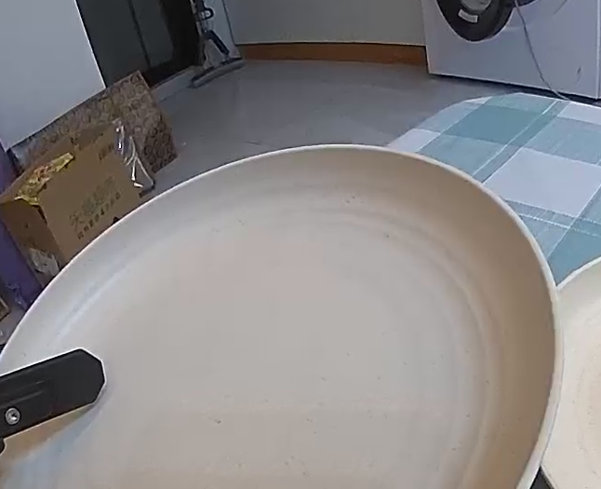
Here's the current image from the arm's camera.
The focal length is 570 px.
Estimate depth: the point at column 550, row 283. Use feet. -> 0.4 ft
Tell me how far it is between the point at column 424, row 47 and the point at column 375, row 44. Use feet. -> 0.8 ft
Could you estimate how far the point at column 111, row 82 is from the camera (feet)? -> 8.1 ft
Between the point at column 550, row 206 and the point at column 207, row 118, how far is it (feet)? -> 6.4 ft
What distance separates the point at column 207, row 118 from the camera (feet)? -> 7.1 ft
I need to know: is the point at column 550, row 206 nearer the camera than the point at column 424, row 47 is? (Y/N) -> Y
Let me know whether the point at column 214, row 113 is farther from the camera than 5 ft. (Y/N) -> Y
